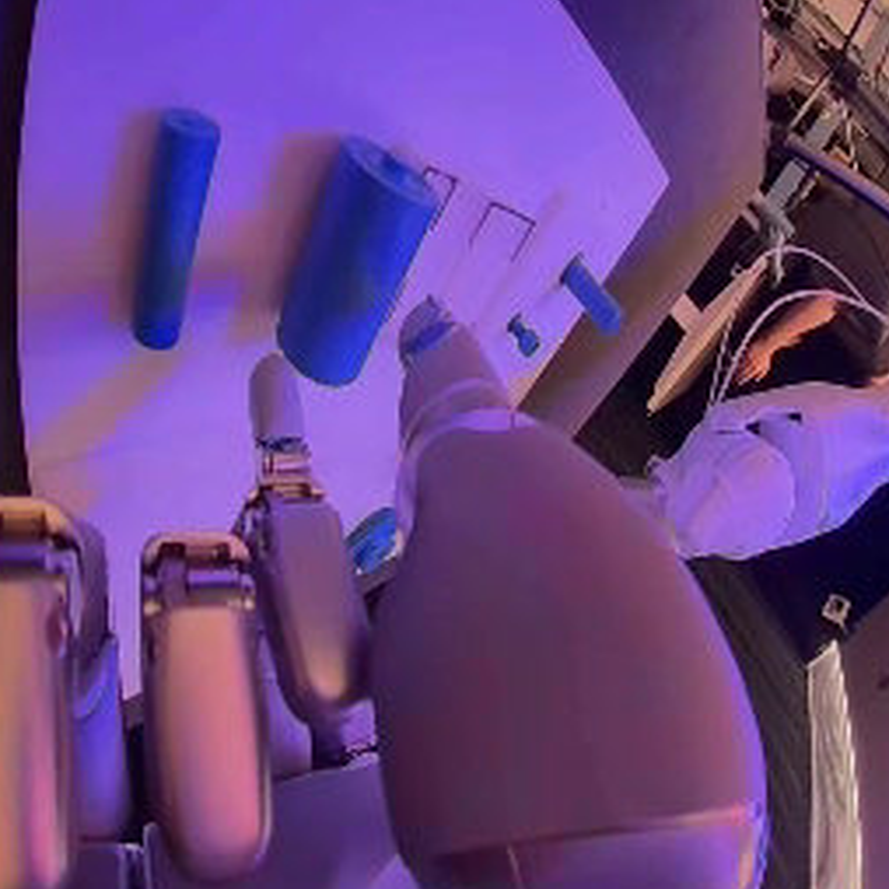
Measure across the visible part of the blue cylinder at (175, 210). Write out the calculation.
Physical size: about 5.1 cm
Edge pixels: (155, 348), (191, 110)
Size in the image = sqrt((191 - 155)^2 + (348 - 110)^2) = 241 px
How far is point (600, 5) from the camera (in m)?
0.144
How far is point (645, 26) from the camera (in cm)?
16.6
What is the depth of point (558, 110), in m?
0.173
